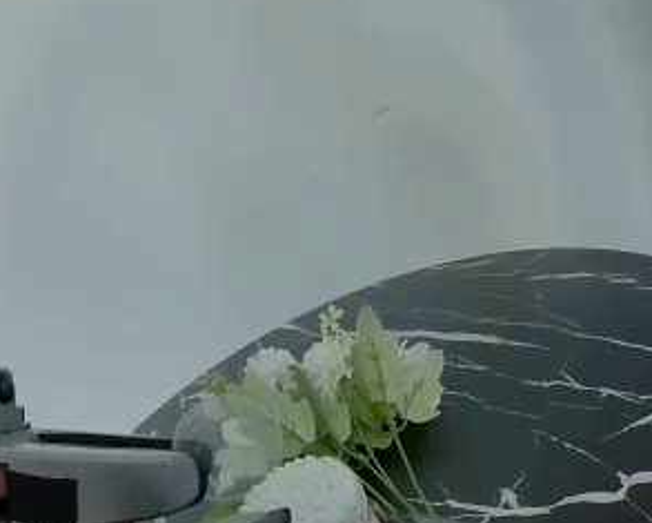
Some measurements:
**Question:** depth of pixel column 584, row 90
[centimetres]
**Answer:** Around 53.9 centimetres.

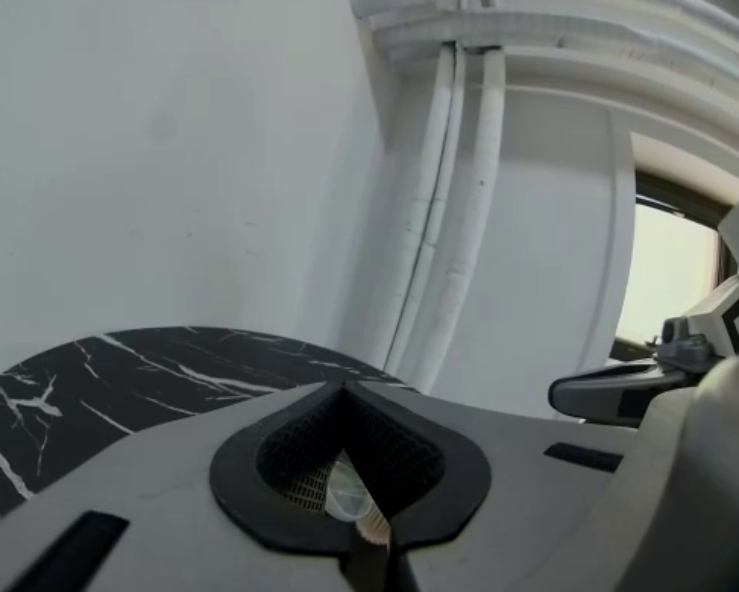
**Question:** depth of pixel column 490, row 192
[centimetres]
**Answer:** Around 67.1 centimetres.

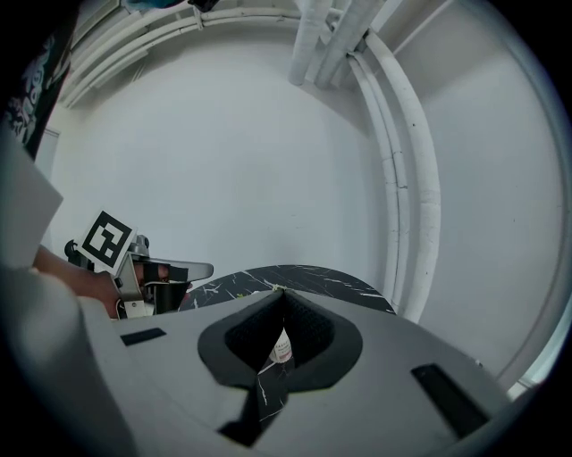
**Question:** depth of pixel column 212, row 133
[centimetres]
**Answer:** Around 67.0 centimetres.

